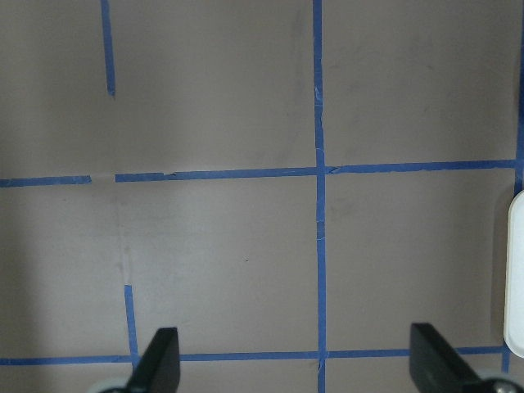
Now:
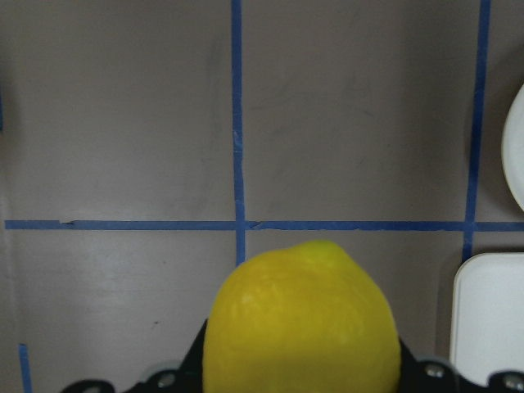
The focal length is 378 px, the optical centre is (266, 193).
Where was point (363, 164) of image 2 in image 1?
[427, 112]
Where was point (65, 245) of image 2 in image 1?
[168, 194]
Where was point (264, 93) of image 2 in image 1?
[340, 53]
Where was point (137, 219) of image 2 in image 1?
[231, 168]
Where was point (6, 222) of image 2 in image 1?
[116, 176]
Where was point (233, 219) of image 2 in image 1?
[314, 165]
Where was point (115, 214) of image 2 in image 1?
[211, 164]
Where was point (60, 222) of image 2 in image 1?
[164, 174]
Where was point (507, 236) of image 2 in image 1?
out of view
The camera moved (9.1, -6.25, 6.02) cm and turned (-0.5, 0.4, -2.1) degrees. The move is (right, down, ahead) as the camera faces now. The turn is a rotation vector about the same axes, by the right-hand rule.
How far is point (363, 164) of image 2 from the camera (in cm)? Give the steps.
Match in image 1: (427, 112)
Lens distortion: small
Without the rotation = (427, 112) rotated by (0.5, -0.4, 2.1) degrees = (427, 115)
Parallax in x = 427 − 363 = 64 px
Pixels from centre = 427 − 266 = 161 px
Depth = (focal length × move right − pixels from centre × move ahead) / parallax = (378 × 9.1 − 161 × 6.02) / 64 = (3439.8 − 969.22) / 64 = 2470.58 / 64 = 38.6 cm
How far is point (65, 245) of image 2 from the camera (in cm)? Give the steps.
Match in image 1: (168, 194)
Lens distortion: small
Without the rotation = (168, 194) rotated by (0.5, -0.4, 2.1) degrees = (165, 187)
Parallax in x = 165 − 65 = 100 px
Pixels from centre = 165 − 266 = -101 px
Depth = (focal length × move right − pixels from centre × move ahead) / parallax = (378 × 9.1 − (-101) × 6.02) / 100 = (3439.8 − (-608.02)) / 100 = 4047.82 / 100 = 40.5 cm
